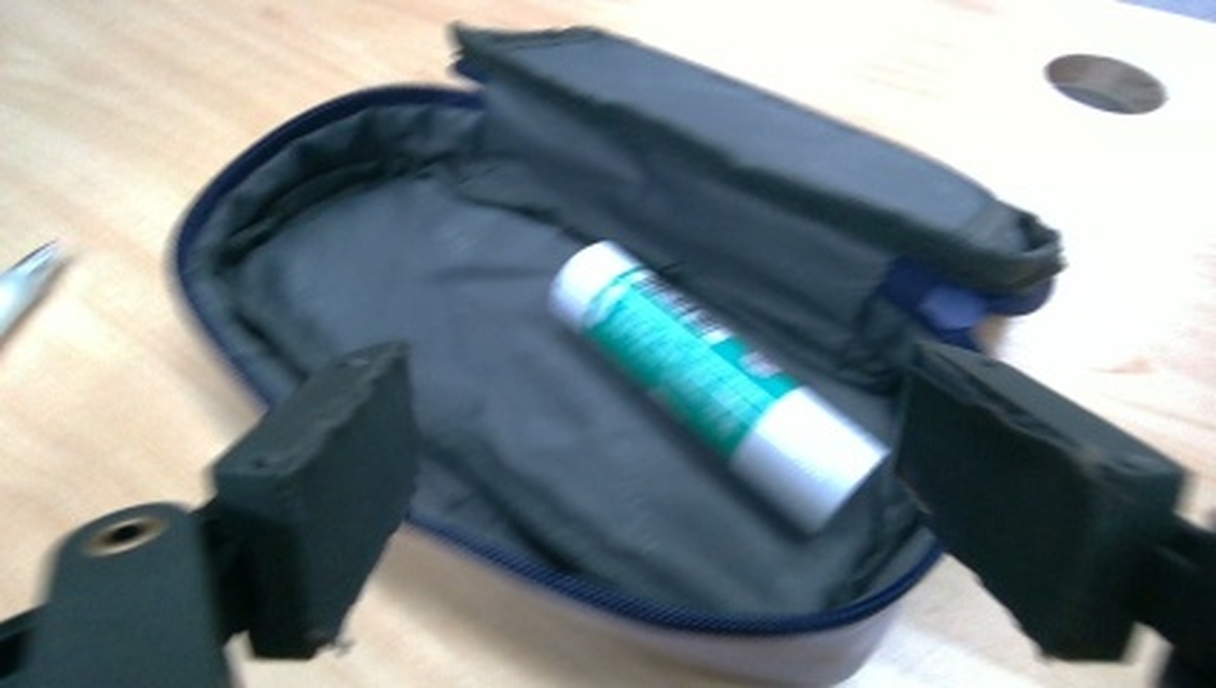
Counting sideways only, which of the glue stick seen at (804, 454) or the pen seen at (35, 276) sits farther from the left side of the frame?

the glue stick

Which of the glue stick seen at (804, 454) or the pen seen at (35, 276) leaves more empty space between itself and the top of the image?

the glue stick

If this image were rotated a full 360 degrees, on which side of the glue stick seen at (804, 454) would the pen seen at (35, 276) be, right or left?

left

